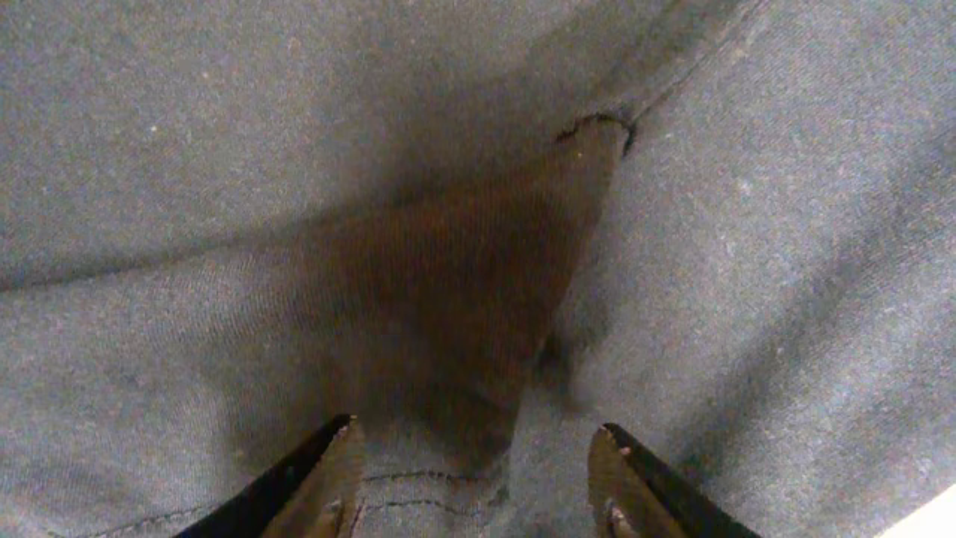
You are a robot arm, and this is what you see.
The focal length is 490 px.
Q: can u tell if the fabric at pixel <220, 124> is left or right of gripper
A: Left
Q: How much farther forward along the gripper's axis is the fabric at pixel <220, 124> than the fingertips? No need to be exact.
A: 1 in
